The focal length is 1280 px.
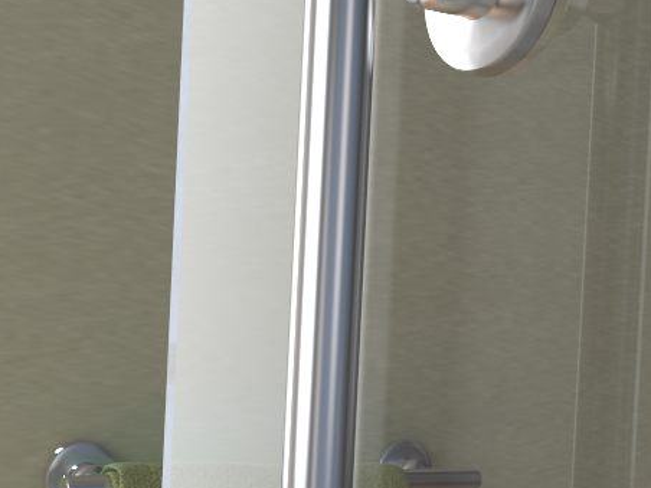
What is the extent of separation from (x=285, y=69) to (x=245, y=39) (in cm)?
3

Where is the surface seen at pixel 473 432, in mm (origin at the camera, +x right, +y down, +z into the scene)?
(35, 45, 303)

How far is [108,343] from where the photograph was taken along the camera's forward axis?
77 centimetres

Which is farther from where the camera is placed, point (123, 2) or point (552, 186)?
point (123, 2)

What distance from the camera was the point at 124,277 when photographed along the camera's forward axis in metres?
0.78

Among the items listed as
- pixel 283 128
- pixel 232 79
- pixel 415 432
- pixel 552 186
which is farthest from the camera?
pixel 232 79

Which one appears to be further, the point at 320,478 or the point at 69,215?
the point at 69,215

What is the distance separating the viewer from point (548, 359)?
0.28 m

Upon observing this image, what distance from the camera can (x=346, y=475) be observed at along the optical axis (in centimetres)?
27

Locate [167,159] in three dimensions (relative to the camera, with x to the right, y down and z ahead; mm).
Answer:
(-97, -52, 794)

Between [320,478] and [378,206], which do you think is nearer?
[320,478]

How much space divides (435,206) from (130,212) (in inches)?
18.9

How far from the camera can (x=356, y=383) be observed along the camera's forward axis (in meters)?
0.28

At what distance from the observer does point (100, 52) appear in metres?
0.77

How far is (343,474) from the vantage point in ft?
0.90

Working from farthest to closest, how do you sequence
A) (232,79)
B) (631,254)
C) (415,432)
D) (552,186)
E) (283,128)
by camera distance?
(232,79) → (283,128) → (415,432) → (552,186) → (631,254)

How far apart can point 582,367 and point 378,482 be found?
83mm

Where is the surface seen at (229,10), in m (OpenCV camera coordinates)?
(-0.03, -0.08, 0.43)

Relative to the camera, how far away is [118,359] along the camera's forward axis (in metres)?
0.77

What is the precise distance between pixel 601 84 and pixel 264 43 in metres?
0.16

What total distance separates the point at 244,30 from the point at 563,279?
0.18 meters

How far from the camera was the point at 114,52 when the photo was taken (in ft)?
2.55

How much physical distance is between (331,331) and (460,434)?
53 millimetres
